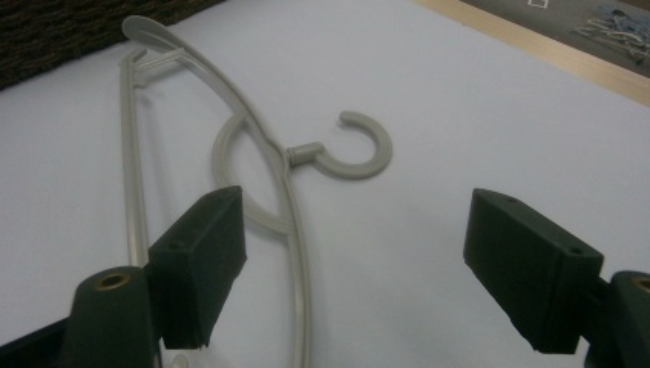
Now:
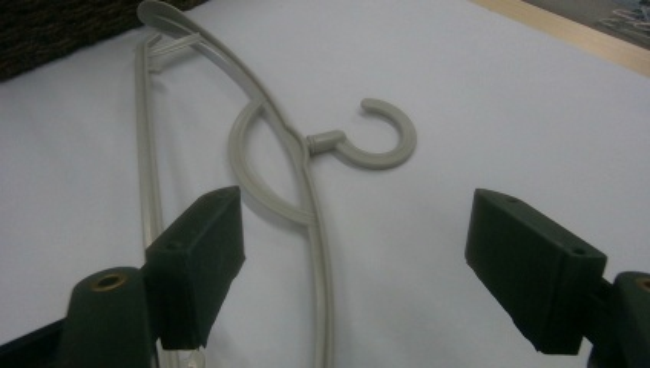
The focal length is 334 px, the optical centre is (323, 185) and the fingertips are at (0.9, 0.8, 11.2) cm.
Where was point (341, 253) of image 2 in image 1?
[319, 260]
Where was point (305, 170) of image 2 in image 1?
[286, 181]
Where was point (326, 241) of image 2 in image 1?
[305, 249]
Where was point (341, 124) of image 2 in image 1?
[320, 137]
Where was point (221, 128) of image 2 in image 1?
[205, 140]
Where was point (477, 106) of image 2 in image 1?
[451, 118]
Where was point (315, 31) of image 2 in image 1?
[296, 45]
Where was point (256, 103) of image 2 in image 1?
[239, 116]
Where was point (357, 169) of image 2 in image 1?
[336, 179]
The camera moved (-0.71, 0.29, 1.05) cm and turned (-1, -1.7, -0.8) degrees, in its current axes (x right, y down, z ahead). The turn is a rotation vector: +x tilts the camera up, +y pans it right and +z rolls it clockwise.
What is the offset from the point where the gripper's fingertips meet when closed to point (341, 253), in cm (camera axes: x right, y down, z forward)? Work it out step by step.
In image 1: (319, 260)
Lens distortion: small
Corrected for the turn = (319, 260) rotated by (1, 1.7, 0.8) degrees = (328, 254)
Disparity in x = 328 - 341 = -13 px
Pixels from centre = 328 - 323 = 5 px
Depth = (focal length · move right - pixels from centre · move ahead) / disparity = (334 · (-0.71) - 5 · 1.05) / (-13) = (-237.14 - 5.25) / (-13) = -242.39 / (-13) = 18.6 cm
Right of the camera = (x - centre x) · depth / focal length = (341 - 323) · 18.6 / 334 = 1.0 cm
Down from the camera = (y - centre y) · depth / focal length = (253 - 185) · 18.6 / 334 = 3.8 cm
Offset = (right, down, depth) - fingertips = (1.0, 3.8, 18.6) - (0.9, 0.8, 11.2) = (0.1, 3.0, 7.4) cm
Would the fingertips close on that exact spot? no
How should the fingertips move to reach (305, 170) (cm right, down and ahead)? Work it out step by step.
In image 1: (286, 181)
Lens distortion: small
Corrected for the turn = (286, 181) rotated by (1, 1.7, 0.8) degrees = (296, 175)
Disparity in x = 296 - 305 = -9 px, too small to triangulate
Depth ≈ 21.8 cm
Right of the camera = (x - centre x) · depth / focal length = (305 - 323) · 21.8 / 334 = -1.2 cm
Down from the camera = (y - centre y) · depth / focal length = (170 - 185) · 21.8 / 334 = -1.0 cm
Offset = (right, down, depth) - fingertips = (-1.2, -1.0, 21.8) - (0.9, 0.8, 11.2) = (-2.1, -1.8, 10.6) cm
Would the fingertips close on that exact spot? no
